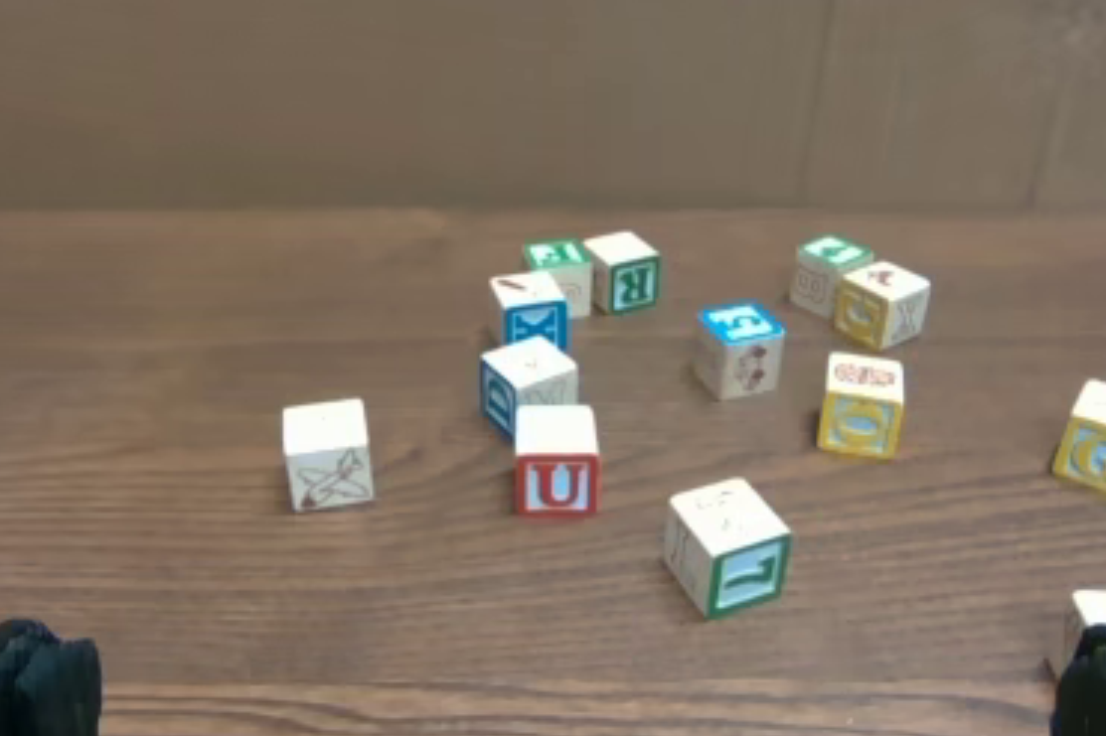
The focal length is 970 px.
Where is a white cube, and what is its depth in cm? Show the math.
Position in the image: (329, 442)
Endpoints: (320, 402), (334, 505)
Size in pixels = √((334 - 320)² + (505 - 402)²) = 104 px
Real size ≈ 4.0 cm
Depth = focal length · real size / size in pixels = 970 · 4.0 / 104 = 37.3 cm
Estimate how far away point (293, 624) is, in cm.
31.9
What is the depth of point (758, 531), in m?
0.314
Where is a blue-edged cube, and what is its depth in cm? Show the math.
Position in the image: (737, 338)
Endpoints: (739, 302), (739, 394)
Size in pixels = 394 - 302 = 92 px
Real size ≈ 4.1 cm
Depth = focal length · real size / size in pixels = 970 · 4.1 / 92 = 43.2 cm
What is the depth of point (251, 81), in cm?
60.9
